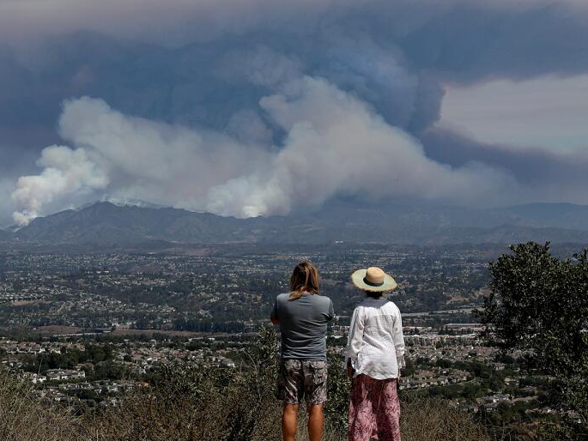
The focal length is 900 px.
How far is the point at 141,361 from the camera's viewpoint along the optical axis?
1243 inches

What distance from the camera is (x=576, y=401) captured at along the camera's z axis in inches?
604

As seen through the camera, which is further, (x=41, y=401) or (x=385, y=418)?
(x=41, y=401)

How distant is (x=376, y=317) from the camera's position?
9605 mm

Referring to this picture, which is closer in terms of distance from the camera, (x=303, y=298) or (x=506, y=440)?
(x=303, y=298)

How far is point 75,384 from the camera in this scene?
2287 cm

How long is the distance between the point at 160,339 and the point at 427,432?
150 ft

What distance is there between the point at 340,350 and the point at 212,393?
24387 millimetres

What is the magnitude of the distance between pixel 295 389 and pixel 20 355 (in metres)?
21.3

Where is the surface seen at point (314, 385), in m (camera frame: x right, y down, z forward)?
(0.21, 1.75, 9.57)

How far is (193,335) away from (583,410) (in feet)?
193

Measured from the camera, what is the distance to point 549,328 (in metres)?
22.8

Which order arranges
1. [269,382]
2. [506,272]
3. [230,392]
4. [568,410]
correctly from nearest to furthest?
[230,392] < [269,382] < [568,410] < [506,272]

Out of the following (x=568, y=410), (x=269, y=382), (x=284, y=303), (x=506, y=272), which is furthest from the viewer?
(x=506, y=272)

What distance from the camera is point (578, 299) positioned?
22.9 metres

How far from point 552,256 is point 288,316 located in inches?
655

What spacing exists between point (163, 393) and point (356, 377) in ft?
8.36

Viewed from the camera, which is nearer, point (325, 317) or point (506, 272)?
point (325, 317)

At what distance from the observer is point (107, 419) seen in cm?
1058

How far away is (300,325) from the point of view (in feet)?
31.0

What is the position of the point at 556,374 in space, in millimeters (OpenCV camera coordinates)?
(5143, 3024, 18091)

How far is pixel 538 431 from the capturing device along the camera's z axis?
1582 cm

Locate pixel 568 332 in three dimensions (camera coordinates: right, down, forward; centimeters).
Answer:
(592, 242, 1991)
